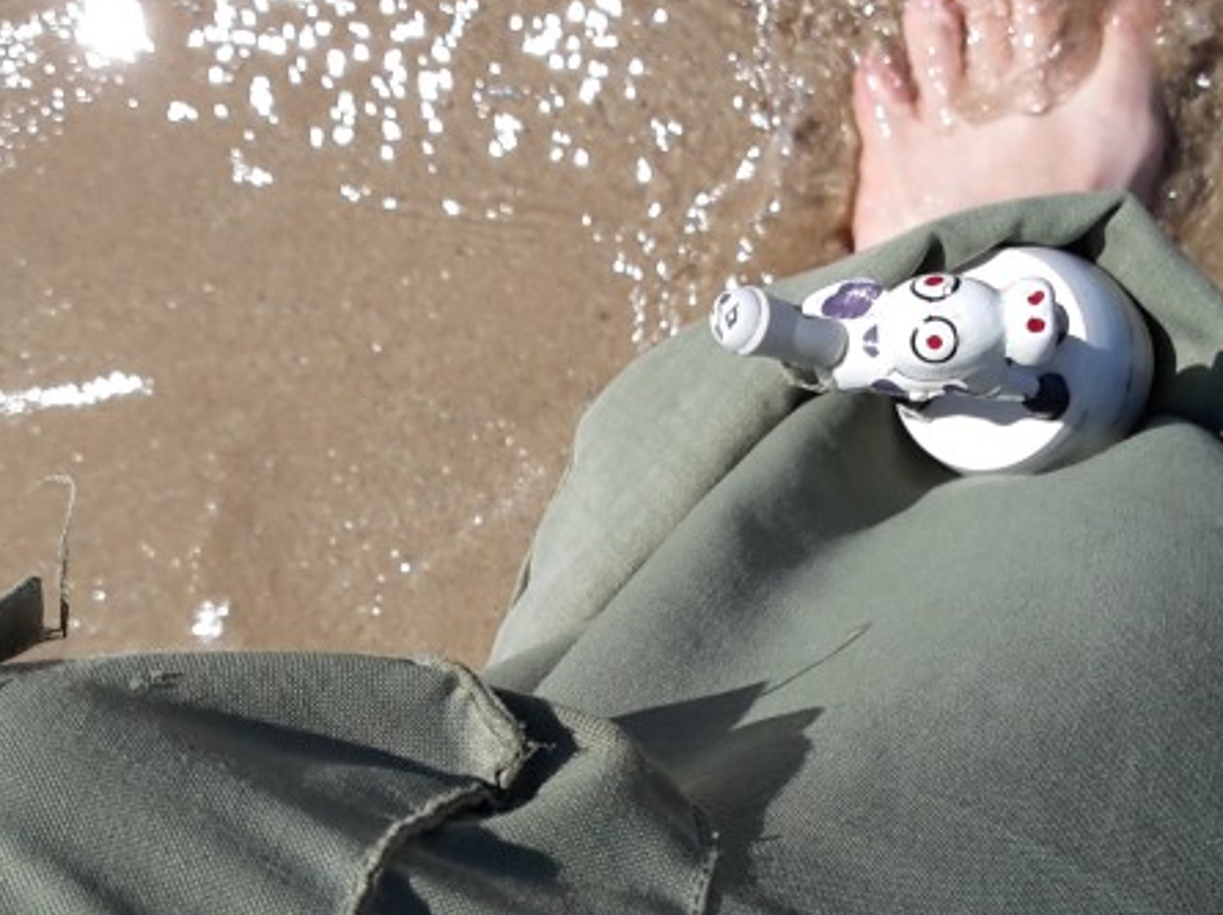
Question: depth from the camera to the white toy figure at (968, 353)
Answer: I'd say 17.1 inches.

